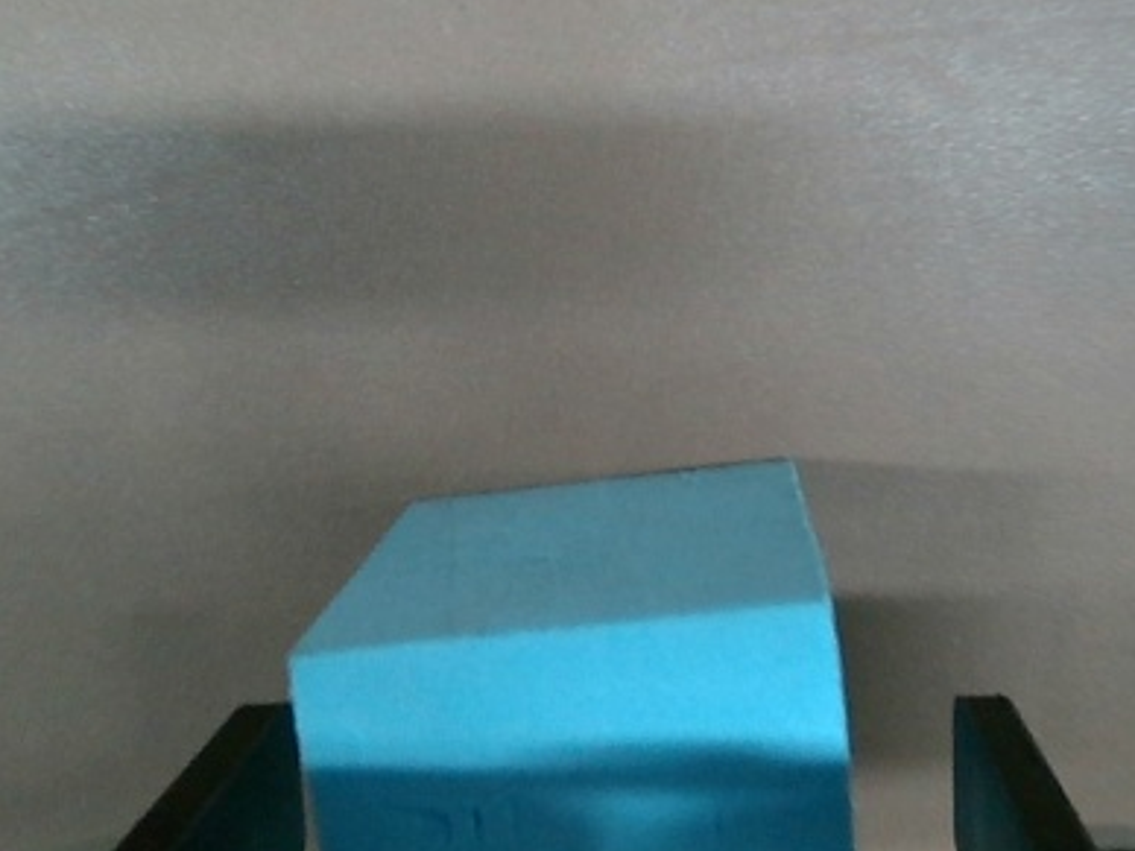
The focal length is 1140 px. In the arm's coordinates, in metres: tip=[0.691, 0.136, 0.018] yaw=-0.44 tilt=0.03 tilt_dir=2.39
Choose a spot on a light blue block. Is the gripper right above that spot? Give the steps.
Light blue block: pixel (586, 753)
Where the gripper would land: (628, 715)
Offset right in the image ≈ -0.001 m
Offset up in the image ≈ 0.016 m (measured parallel to the ground, though from here the point appears below the landing spot)
Image right, in the arm's axes = (cos(yaw), sin(yaw)) = (cos(-0.44), sin(-0.44)) = (0.905, -0.426)
Image up, in the arm's axes = (-sin(yaw), cos(yaw)) = (0.426, 0.905)
Move = offset right * image right + offset up * image up = -0.001 * (0.905, -0.426) + 0.016 * (0.426, 0.905) = (0.006, 0.015) m
Goal = tip + move = (0.691, 0.136) + (0.006, 0.015) = (0.697, 0.151) m
Distance to move = sqrt(0.006^2 + 0.015^2) = 0.016 m
Lined up (within 0.02 m)? 0.016 < 0.02, so yes
